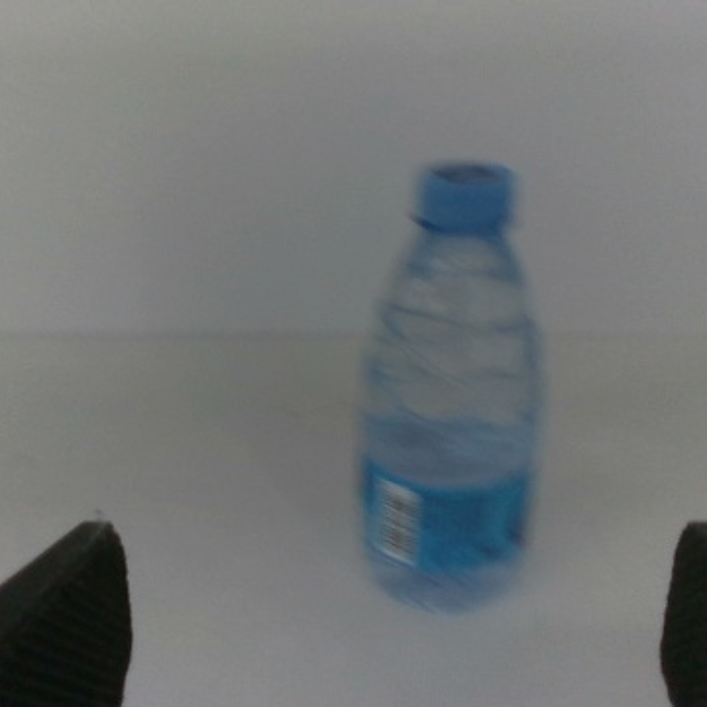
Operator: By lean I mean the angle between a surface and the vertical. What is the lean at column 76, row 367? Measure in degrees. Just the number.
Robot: 90
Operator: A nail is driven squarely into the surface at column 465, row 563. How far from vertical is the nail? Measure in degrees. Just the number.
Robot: 85
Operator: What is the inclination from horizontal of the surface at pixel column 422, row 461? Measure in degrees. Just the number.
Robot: 77
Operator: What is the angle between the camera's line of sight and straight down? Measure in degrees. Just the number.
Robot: 64
